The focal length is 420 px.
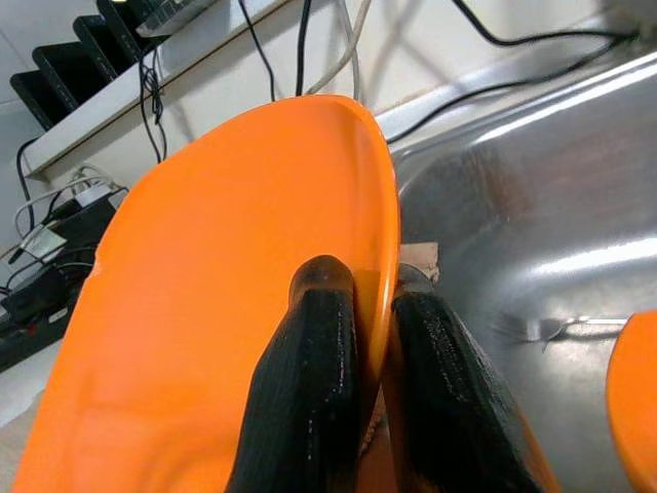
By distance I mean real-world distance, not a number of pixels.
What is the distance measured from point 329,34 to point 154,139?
1.089 ft

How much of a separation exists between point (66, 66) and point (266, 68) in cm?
41.8

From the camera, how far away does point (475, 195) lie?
0.40m

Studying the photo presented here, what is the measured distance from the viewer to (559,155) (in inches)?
15.09

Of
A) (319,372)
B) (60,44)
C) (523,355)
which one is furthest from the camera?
(60,44)

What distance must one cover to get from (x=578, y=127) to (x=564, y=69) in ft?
0.29

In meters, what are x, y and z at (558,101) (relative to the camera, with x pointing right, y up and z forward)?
(0.212, 0.124, 0.372)

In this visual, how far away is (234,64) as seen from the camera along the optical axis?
1.744 ft

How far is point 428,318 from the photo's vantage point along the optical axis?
0.07 metres

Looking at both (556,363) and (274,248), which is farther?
(556,363)

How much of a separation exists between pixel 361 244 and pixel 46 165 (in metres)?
0.88

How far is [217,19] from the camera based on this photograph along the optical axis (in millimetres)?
494

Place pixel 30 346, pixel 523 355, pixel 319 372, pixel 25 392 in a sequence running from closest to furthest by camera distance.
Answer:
pixel 319 372 → pixel 25 392 → pixel 523 355 → pixel 30 346

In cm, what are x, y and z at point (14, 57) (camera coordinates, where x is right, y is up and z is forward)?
(-66.4, 38.0, 86.7)

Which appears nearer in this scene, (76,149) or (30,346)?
(30,346)

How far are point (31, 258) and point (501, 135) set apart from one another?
2.199 ft

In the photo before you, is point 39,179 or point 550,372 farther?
point 39,179

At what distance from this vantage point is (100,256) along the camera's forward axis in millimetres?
238

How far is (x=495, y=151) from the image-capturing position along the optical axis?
39.3 cm

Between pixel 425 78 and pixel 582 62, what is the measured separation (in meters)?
0.16

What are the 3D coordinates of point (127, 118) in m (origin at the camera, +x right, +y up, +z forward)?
(-0.317, 0.186, 0.646)

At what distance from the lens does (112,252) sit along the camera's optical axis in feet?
0.77

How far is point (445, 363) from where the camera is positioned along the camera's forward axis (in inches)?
2.49
